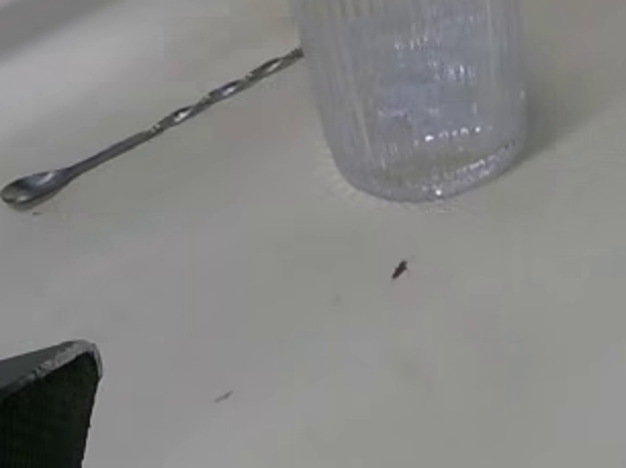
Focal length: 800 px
(1) For the point at (x=195, y=362) and the point at (x=164, y=254), which is farther from the camera? Tell me briefly.
Solution: The point at (x=164, y=254) is more distant.
(2) Based on this photo, what's the distance between the point at (x=195, y=362) and the point at (x=303, y=148)? Tell me briefly.
Solution: 9.7 cm
(3) does the point at (x=408, y=186) exceed 40 cm in distance from the camera
True or false?
Solution: false
